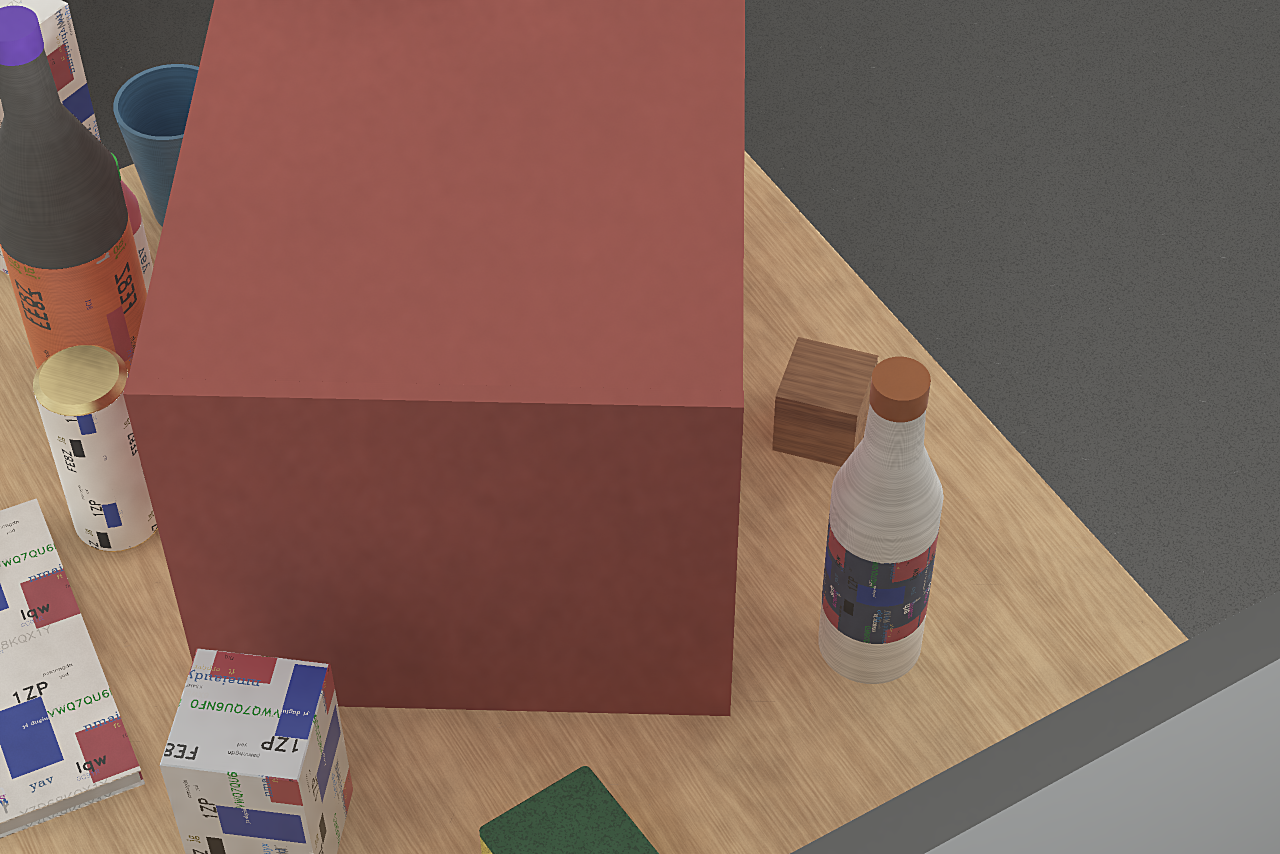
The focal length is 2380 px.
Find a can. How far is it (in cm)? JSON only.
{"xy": [95, 446], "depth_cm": 135.1}
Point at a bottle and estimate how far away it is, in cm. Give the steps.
Pixel: (882, 534)
Edges: (829, 514), (939, 525)
Size in the image = √((939 - 829)² + (525 - 514)²) = 111 px
Real size ≈ 5.9 cm
Depth = focal length · real size / size in the image = 2380 · 5.9 / 111 = 126.5 cm
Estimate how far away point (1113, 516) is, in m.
2.50
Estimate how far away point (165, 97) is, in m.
1.58
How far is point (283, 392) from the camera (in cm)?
115.5
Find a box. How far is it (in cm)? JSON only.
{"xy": [257, 757], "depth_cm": 119.0}
